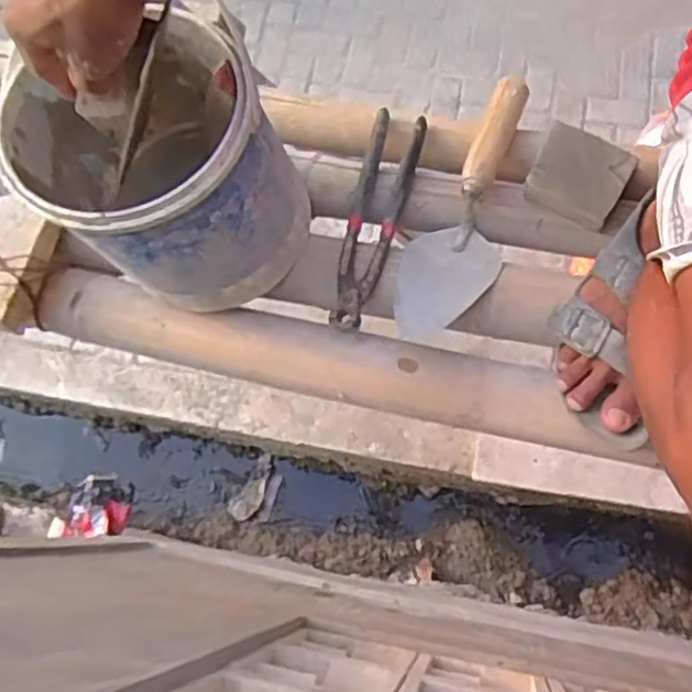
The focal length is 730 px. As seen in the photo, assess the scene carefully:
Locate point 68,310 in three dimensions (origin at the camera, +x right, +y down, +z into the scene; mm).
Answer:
(-244, -34, 709)

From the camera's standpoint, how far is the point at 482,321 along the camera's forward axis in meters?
0.62

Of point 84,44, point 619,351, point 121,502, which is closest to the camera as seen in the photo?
point 84,44

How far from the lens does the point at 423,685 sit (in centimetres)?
91.7

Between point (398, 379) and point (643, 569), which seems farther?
point (643, 569)

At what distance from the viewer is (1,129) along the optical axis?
0.54 m

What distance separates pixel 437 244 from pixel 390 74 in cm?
172.2

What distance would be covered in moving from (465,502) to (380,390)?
1652 millimetres

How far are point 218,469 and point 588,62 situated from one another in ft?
5.46

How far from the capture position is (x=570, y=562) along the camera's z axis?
2080mm

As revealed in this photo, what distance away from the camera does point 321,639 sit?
1124 millimetres

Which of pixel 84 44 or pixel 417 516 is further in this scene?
pixel 417 516

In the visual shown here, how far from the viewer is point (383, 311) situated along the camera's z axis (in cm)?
68.6

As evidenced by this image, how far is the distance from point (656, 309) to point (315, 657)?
0.81m

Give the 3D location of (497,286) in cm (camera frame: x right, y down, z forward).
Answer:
(13.2, -5.2, 61.9)

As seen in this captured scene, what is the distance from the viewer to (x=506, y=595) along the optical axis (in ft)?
6.81

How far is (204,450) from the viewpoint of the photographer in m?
2.36

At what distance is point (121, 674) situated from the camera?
2.305 feet

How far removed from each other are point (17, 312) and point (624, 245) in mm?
517

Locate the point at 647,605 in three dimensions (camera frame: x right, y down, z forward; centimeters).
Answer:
(84.0, 71.9, 198.1)

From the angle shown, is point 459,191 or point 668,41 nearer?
point 459,191

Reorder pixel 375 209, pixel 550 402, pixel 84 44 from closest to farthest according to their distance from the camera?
pixel 84 44 → pixel 550 402 → pixel 375 209

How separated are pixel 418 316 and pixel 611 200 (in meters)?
0.19
